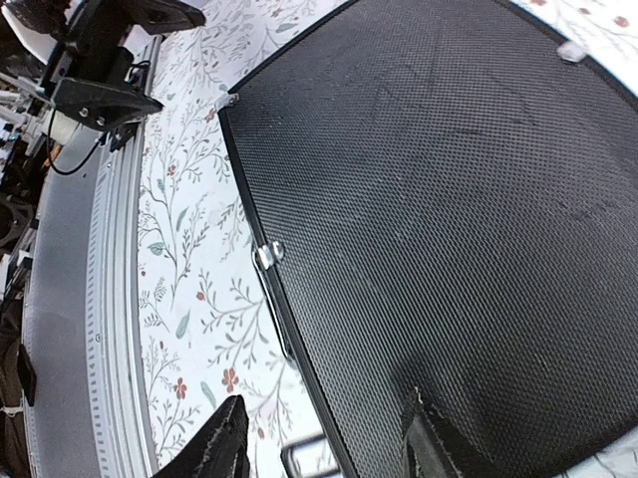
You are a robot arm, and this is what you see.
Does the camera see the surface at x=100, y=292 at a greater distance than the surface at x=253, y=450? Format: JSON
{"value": true}
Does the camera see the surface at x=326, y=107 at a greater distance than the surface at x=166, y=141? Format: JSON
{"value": false}
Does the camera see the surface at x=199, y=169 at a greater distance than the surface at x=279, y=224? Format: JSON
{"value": true}
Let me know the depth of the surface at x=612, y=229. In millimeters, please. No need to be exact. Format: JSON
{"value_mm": 97}
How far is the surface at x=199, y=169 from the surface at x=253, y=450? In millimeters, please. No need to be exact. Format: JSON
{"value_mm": 267}
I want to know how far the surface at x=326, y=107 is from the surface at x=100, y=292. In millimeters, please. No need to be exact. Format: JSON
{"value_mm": 374}
